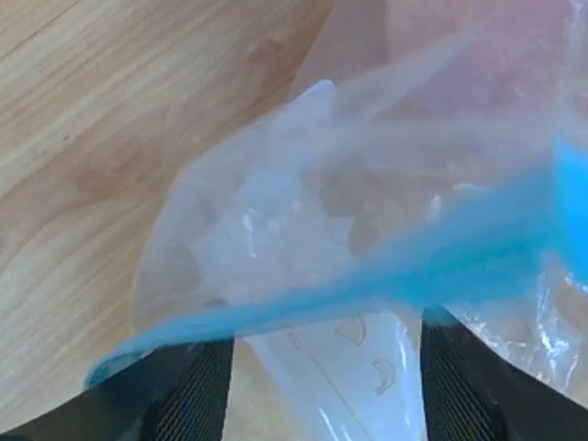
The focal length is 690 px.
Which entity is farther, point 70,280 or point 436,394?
point 70,280

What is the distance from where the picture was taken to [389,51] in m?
0.189

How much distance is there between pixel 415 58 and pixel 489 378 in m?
0.114

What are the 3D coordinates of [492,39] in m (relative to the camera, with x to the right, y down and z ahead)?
(0.058, -0.053, 0.196)

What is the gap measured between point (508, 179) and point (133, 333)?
0.373ft

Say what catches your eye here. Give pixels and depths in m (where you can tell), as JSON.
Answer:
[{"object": "peach", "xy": [546, 2], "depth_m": 0.200}, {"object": "zip strip", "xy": [494, 238]}]

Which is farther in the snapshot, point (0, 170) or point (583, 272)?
point (583, 272)

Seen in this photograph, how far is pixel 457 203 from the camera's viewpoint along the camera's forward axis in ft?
0.637

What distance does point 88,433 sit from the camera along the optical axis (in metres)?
0.083

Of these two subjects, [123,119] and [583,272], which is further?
[583,272]

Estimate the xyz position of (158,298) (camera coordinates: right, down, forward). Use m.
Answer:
(-0.035, 0.020, 0.178)

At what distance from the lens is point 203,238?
0.179m

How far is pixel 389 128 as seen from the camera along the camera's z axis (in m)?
0.190

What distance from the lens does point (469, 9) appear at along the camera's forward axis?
194mm

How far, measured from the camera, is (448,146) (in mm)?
194

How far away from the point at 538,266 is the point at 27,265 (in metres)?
0.142

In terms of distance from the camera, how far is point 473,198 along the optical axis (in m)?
0.195
